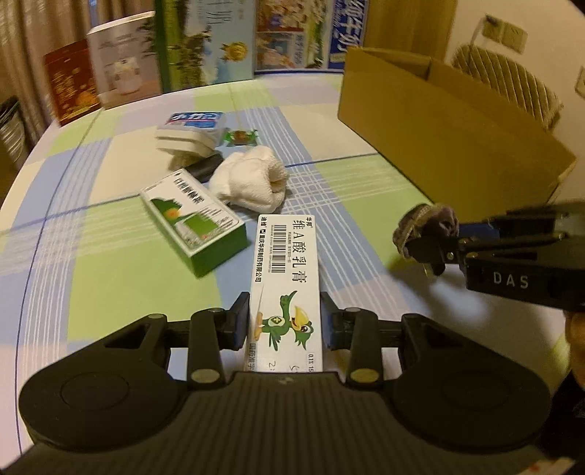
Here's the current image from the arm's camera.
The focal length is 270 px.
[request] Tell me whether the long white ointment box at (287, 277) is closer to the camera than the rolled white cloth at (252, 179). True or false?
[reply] True.
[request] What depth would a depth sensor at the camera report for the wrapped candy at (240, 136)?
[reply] 346 millimetres.
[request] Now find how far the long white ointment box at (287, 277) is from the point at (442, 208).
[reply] 116 millimetres.
